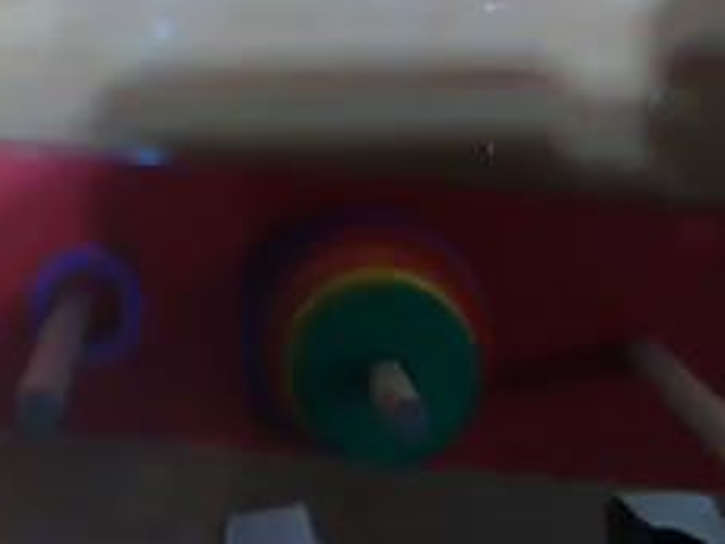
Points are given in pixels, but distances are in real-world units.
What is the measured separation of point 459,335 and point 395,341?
1.2 centimetres

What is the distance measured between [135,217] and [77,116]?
24 mm

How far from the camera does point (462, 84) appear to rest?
0.993 feet

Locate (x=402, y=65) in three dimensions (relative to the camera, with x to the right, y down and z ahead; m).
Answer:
(0.008, -0.043, 0.300)

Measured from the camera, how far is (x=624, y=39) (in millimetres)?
305

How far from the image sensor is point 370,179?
303 mm

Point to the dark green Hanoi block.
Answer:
(386,361)

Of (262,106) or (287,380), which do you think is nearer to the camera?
(287,380)

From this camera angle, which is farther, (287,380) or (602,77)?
(602,77)

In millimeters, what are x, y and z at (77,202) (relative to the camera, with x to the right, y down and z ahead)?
(-59, -14, 295)

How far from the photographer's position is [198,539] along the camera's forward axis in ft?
1.040

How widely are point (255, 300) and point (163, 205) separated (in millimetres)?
28

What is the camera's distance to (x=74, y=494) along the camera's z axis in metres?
0.313

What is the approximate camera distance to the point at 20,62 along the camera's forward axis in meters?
0.290

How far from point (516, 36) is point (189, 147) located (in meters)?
0.072

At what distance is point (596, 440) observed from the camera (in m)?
0.318

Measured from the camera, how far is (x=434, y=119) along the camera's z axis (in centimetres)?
30.3
